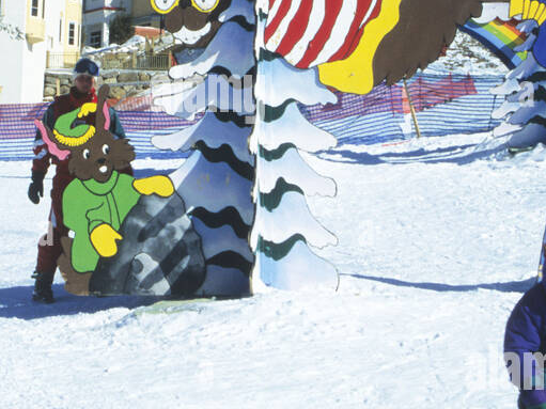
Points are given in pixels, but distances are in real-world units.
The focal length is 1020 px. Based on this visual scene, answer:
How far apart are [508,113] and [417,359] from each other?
12.2 meters

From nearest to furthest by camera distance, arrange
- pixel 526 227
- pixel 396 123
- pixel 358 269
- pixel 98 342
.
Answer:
pixel 98 342 < pixel 358 269 < pixel 526 227 < pixel 396 123

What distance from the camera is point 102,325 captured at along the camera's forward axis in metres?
7.50

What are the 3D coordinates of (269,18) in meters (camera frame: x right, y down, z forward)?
(-0.03, -1.49, 8.08)

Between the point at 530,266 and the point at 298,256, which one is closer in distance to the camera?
the point at 298,256

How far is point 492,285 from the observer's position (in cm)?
883

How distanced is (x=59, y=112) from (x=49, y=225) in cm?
92

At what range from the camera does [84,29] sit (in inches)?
2732

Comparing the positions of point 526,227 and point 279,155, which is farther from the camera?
point 526,227

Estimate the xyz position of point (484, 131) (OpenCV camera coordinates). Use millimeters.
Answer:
(4494, -1565, 22003)

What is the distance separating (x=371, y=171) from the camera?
17422 millimetres

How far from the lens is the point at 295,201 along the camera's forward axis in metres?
8.13

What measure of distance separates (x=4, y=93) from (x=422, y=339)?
4497 cm

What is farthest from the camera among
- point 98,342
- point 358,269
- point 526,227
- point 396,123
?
point 396,123

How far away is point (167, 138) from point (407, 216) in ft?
18.6

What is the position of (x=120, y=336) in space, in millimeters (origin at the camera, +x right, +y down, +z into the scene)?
(-1074, 926, 7149)

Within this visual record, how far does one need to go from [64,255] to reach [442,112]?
1835 centimetres

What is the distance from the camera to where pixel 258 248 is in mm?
8114

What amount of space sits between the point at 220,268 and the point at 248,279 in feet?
0.76

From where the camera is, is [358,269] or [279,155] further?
[358,269]

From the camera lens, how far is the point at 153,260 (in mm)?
7862

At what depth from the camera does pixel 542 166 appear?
1617 cm

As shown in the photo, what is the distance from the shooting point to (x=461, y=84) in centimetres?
2705
